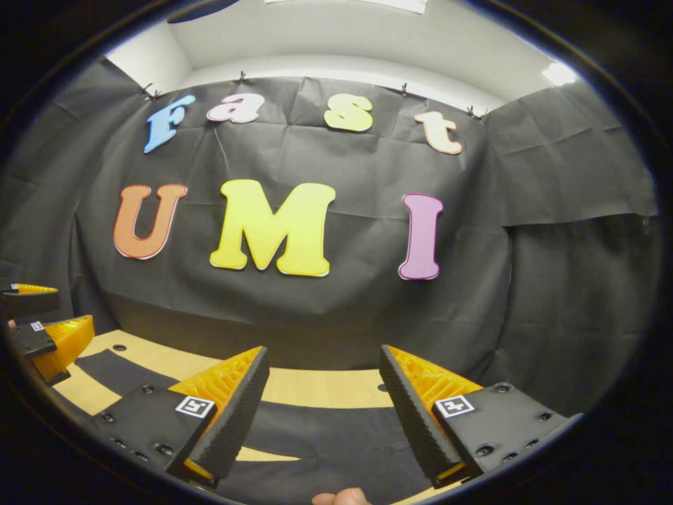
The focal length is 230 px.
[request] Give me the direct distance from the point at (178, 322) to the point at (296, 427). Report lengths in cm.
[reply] 52.9 cm
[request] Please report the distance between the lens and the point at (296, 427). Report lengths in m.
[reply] 0.317 m
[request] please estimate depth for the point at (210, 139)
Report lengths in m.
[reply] 0.635 m
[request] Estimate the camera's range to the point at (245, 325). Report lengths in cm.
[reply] 59.7 cm
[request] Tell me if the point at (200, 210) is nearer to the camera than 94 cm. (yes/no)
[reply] Yes
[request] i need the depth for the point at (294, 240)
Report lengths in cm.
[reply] 64.3 cm
